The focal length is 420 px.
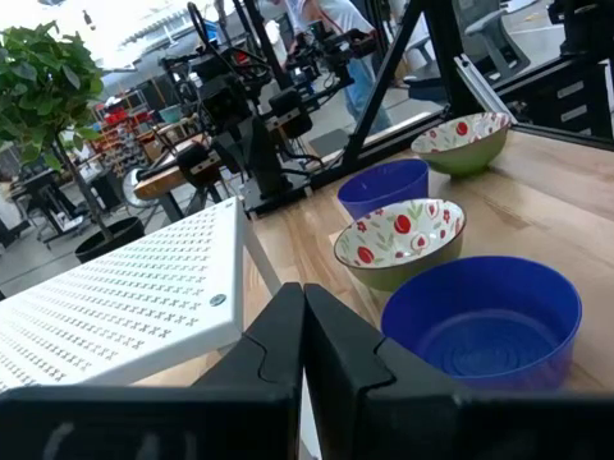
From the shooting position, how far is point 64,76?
59.2 cm

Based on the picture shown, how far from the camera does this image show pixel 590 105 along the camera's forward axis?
75.2cm

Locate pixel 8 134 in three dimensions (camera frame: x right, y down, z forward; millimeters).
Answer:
(-442, -141, 573)

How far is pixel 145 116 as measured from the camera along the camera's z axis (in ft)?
11.899

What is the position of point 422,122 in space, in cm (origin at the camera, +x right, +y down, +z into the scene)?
(21.2, -19.9, 78.7)

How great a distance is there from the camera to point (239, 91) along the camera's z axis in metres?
0.558

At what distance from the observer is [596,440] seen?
0.039 m

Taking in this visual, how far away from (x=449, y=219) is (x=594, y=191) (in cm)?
16.3

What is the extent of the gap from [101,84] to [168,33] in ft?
11.428

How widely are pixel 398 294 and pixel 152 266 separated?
189mm

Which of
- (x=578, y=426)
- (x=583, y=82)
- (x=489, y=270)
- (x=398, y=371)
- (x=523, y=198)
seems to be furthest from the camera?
(x=583, y=82)

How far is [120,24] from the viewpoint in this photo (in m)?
3.592

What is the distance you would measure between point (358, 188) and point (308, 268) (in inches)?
5.76

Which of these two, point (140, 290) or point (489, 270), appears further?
point (489, 270)

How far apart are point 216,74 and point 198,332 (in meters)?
0.465

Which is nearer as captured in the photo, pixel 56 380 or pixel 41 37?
pixel 56 380

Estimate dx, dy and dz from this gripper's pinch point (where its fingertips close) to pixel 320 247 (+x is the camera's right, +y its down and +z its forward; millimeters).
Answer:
(16, 3, 438)

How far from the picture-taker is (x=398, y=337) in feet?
1.027

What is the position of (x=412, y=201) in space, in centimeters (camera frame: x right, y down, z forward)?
(10.4, -2.9, 42.5)

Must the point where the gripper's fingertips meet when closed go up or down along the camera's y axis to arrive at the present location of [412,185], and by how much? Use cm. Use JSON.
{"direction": "up", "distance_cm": 7.2}

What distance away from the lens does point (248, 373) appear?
0.060 m

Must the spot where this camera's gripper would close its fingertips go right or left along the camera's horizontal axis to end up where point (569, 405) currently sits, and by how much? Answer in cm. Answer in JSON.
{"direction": "right", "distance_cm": 2.2}

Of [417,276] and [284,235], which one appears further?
[284,235]

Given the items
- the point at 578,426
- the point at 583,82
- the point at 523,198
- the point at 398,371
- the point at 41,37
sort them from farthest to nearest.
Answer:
the point at 583,82, the point at 41,37, the point at 523,198, the point at 398,371, the point at 578,426

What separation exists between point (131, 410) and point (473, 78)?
0.776 meters

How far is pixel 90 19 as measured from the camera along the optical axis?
3566 mm

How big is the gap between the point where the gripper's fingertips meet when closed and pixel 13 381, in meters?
0.223
